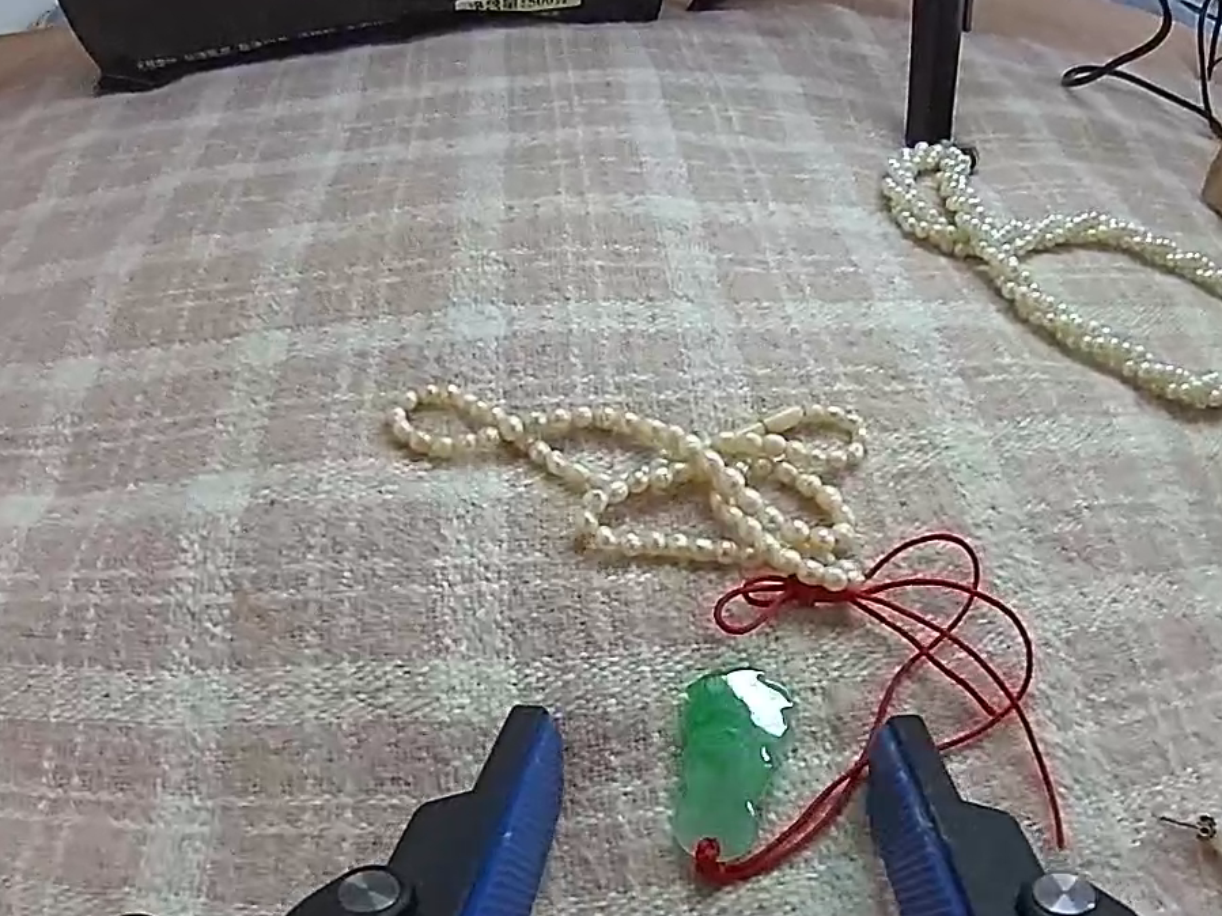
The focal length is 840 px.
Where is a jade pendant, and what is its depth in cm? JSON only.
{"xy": [730, 759], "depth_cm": 12.0}
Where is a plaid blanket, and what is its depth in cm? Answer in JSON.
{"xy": [95, 480], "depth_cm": 13.3}
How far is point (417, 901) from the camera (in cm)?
7.6
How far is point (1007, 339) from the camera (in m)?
0.185
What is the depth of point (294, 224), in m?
0.182
